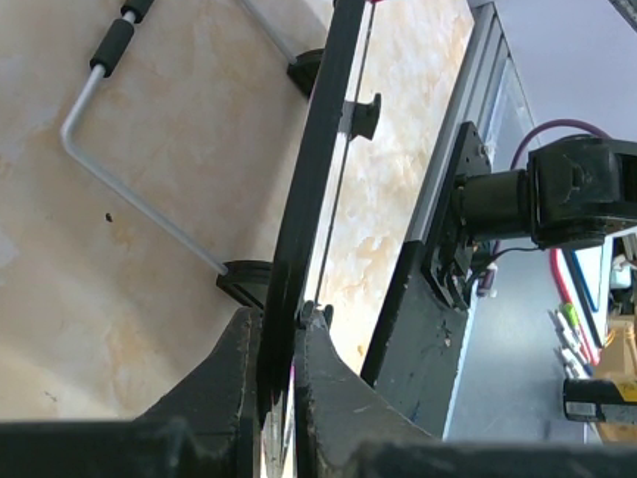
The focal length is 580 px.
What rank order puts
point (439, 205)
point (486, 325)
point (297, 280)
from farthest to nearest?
point (486, 325)
point (439, 205)
point (297, 280)

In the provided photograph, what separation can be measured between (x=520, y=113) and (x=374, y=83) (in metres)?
0.412

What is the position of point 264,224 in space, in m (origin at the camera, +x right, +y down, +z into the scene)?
(-0.031, -0.008, 0.328)

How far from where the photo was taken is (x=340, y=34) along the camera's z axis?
4.61 inches

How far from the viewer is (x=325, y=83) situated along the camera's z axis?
114 millimetres

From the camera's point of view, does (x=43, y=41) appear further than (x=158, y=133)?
No

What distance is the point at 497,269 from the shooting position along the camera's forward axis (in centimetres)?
66.0

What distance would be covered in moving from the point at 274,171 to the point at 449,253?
0.236 meters

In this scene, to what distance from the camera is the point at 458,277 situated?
1.746 feet

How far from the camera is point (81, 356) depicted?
0.225m

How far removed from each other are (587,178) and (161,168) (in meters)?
0.343

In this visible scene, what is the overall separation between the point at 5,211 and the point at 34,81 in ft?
0.175

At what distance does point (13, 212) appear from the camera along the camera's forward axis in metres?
0.206

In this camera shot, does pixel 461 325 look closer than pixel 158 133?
No

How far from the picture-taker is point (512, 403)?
2.168 feet

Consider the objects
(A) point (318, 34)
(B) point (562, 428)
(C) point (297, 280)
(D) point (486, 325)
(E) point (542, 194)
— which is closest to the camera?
(C) point (297, 280)

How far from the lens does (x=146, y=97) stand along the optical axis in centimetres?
26.4

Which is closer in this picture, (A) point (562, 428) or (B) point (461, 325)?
(B) point (461, 325)

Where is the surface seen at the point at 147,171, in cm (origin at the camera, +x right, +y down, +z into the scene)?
(-7.9, -3.1, 26.1)

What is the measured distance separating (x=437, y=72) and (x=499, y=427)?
1.222 feet

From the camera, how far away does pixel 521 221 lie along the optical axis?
0.507 meters

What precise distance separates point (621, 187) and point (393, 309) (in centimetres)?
20.1

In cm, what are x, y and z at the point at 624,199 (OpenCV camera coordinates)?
(23.6, -3.1, 46.1)
